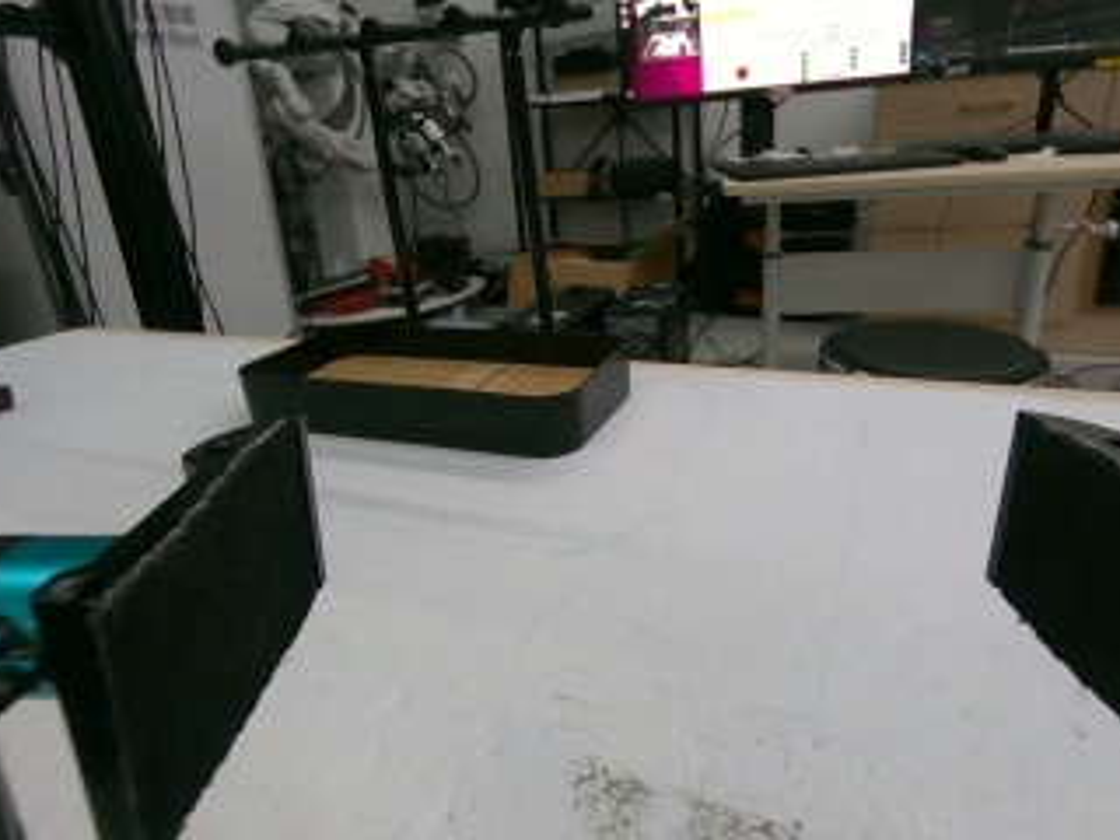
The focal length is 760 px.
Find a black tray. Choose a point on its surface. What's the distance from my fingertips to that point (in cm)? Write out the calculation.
Where the fingertips would meet: pixel (633, 463), depth ≈ 11.2 cm
Black tray: pixel (488, 421), depth ≈ 34.7 cm
Ahead = object depth - fingertip depth = 34.7 - 11.2 = 23.5 cm
Right of the fingertips ≈ -4.7 cm
Down from the fingertips ≈ -0.5 cm
Total distance = sqrt(ahead^2 + right^2 + down^2) = sqrt(23.5^2 + (-4.7)^2 + (-0.5)^2) = 24.0 cm
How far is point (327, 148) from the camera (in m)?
2.524
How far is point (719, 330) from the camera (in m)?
2.642
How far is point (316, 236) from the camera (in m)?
2.765
